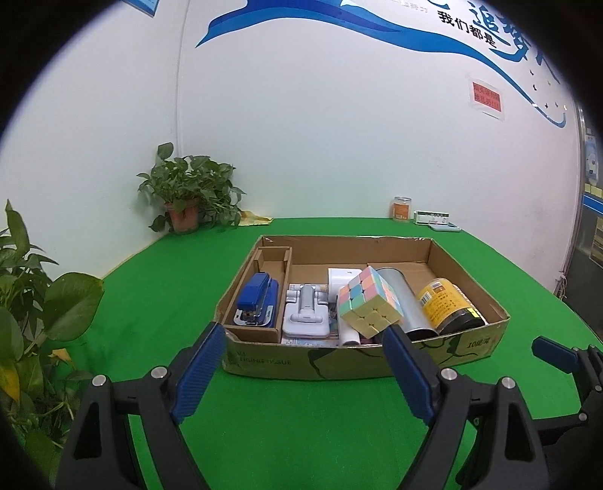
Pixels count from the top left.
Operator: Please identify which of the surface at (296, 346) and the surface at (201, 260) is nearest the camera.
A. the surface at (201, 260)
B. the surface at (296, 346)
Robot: B. the surface at (296, 346)
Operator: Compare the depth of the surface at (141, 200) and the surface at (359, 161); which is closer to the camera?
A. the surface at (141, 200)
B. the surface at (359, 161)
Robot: A. the surface at (141, 200)
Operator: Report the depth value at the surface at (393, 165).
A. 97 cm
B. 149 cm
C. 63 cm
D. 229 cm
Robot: A. 97 cm
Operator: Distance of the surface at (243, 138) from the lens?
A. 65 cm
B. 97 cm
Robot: B. 97 cm
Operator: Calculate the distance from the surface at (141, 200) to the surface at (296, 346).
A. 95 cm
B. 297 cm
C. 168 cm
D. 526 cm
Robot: A. 95 cm
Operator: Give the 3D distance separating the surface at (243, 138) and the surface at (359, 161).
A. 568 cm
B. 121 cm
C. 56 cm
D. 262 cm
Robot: C. 56 cm
